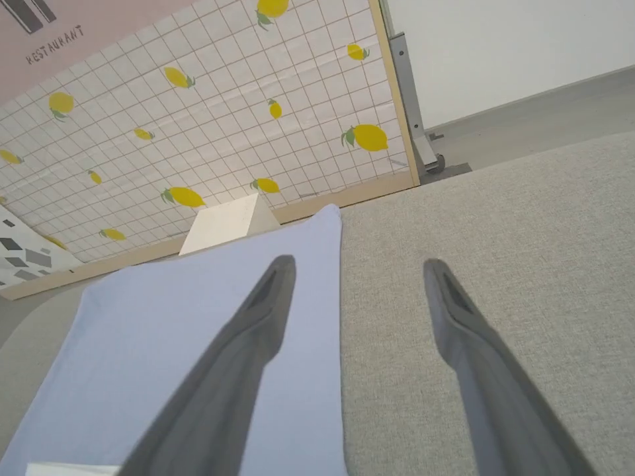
Input: What's the distance from my viewpoint to the spot at pixel x=474, y=55? Round it. Use a full sentence.
Output: The distance from the camera to the spot at pixel x=474, y=55 is 0.80 meters.
Input: What's the distance from my viewpoint to the spot at pixel x=300, y=424? Round it. Use a full sentence.
Output: The distance from the camera to the spot at pixel x=300, y=424 is 0.25 meters.
Input: What's the distance from my viewpoint to the spot at pixel x=259, y=20? Round it. Use a full sentence.
Output: The distance from the camera to the spot at pixel x=259, y=20 is 0.64 meters.
Input: What's the distance from my viewpoint to the spot at pixel x=568, y=375? Round it. Use a full sentence.
Output: The distance from the camera to the spot at pixel x=568, y=375 is 0.20 meters.
